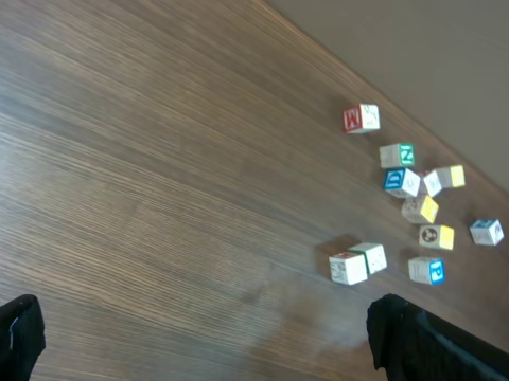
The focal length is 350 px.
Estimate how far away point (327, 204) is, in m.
0.430
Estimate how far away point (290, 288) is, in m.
0.398
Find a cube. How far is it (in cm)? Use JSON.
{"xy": [361, 116], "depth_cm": 42.5}
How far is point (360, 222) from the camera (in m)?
0.451
